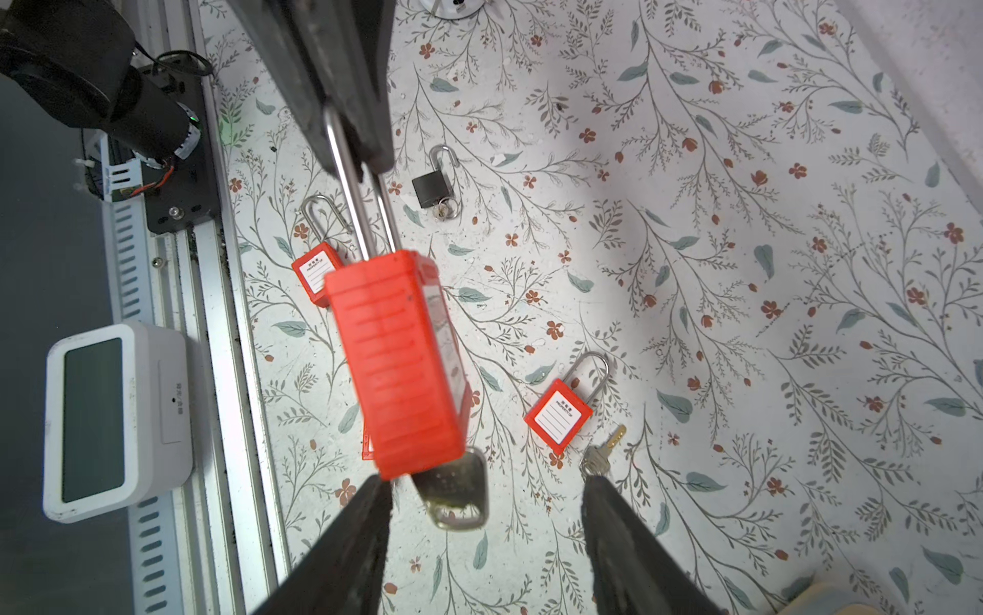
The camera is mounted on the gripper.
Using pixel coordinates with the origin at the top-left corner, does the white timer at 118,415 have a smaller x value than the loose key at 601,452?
Yes
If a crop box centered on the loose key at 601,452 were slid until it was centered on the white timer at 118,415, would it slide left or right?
Left
